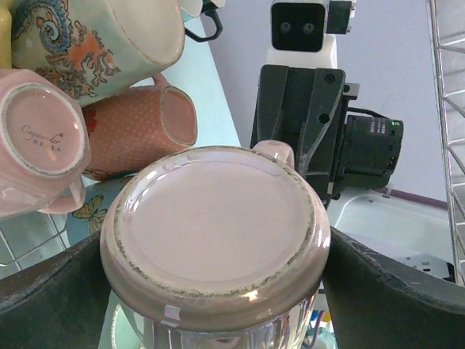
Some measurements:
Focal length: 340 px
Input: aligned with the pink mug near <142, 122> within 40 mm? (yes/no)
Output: No.
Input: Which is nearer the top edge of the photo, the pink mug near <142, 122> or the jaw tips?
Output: The pink mug near <142, 122>.
